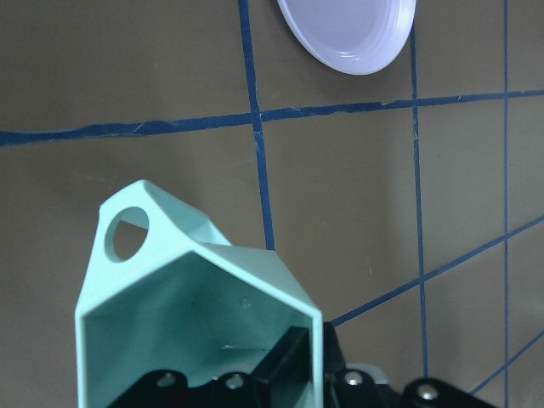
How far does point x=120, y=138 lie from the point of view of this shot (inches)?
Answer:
That's 11.8 inches.
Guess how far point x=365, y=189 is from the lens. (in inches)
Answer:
18.3 inches or so.
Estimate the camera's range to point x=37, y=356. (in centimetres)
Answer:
It's roughly 28.0 centimetres from the lens.
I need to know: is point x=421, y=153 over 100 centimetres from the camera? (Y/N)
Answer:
N
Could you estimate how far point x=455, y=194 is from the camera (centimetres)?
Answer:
Point x=455, y=194 sits about 57.7 centimetres away.
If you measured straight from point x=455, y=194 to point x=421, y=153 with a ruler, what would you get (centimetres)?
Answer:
Roughly 10.5 centimetres.
